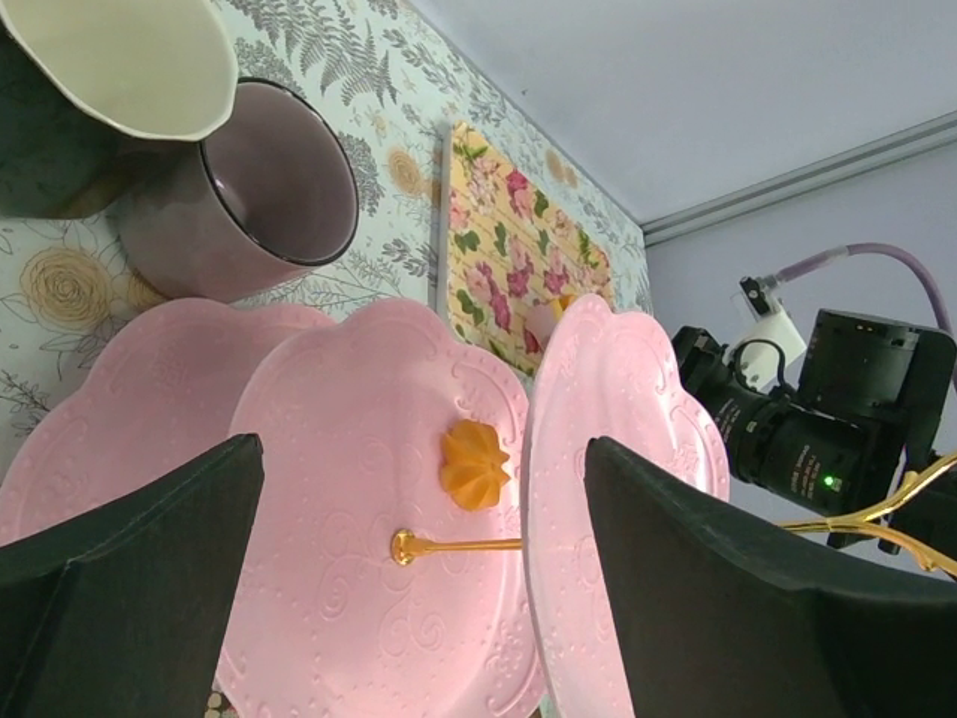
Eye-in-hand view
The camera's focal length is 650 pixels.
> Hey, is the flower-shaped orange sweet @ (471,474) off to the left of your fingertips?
no
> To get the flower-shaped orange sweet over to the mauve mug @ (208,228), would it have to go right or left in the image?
left
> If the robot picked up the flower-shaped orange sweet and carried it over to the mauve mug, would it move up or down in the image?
up
